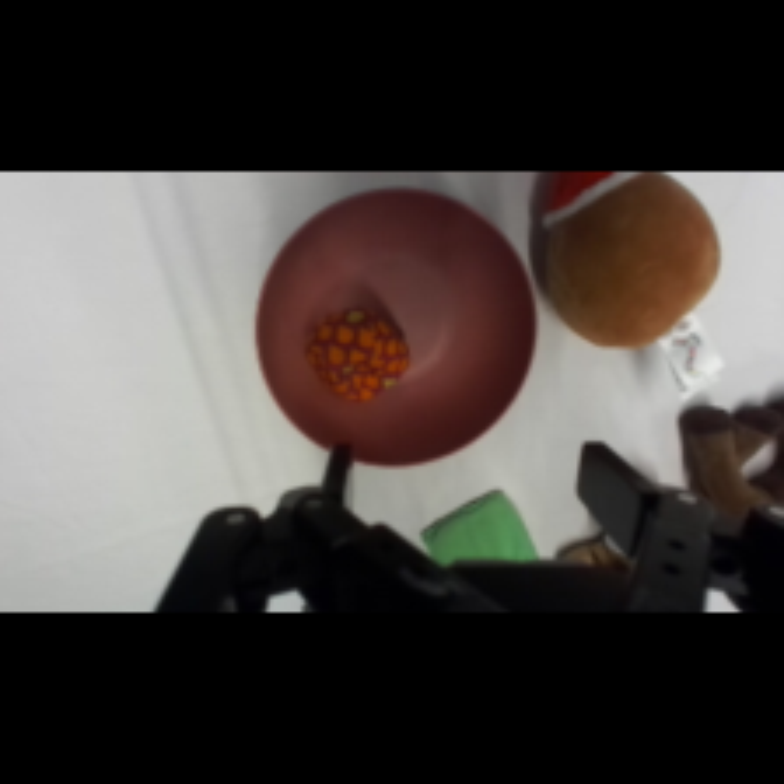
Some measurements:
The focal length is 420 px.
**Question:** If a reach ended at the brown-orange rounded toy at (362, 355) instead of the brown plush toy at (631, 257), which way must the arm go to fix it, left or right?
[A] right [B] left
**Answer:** A

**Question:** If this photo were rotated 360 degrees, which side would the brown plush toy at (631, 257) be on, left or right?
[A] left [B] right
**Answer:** B

